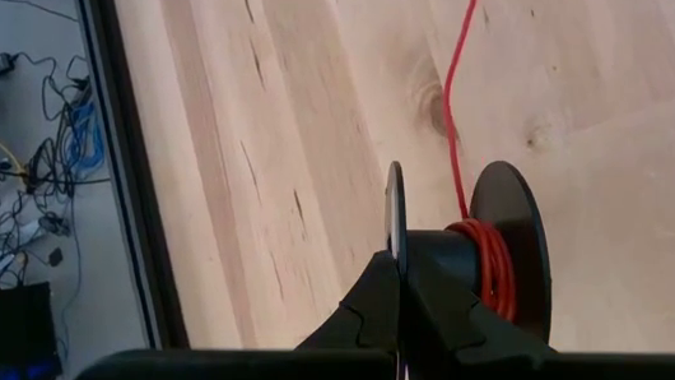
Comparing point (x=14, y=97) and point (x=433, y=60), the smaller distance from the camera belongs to point (x=433, y=60).
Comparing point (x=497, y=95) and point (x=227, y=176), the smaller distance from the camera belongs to point (x=497, y=95).
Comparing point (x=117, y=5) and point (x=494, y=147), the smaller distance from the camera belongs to point (x=494, y=147).
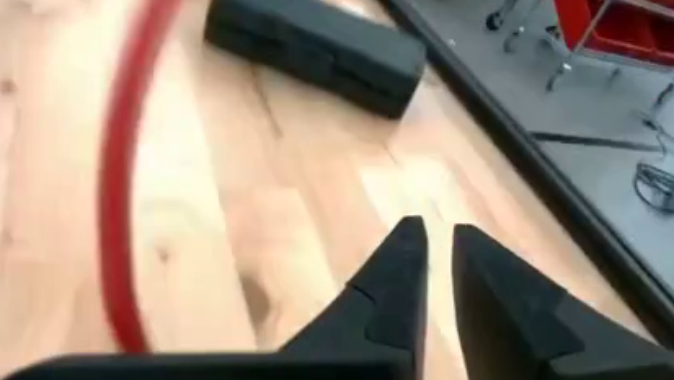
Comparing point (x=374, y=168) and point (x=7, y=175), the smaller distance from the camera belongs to point (x=7, y=175).
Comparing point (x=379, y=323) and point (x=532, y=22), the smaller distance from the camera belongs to point (x=379, y=323).
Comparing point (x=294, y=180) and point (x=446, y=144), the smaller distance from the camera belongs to point (x=294, y=180).
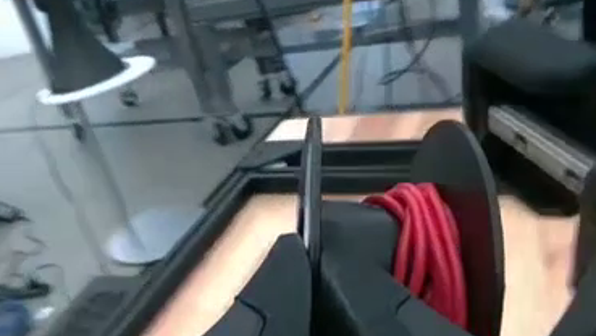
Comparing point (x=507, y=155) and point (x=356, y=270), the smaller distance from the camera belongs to point (x=356, y=270).
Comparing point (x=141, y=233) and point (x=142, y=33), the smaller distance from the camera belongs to point (x=141, y=233).
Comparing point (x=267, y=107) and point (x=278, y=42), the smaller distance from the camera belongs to point (x=278, y=42).
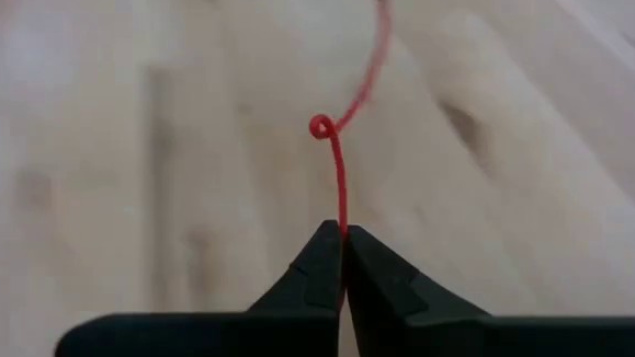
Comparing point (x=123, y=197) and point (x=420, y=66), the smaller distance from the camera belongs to point (x=123, y=197).
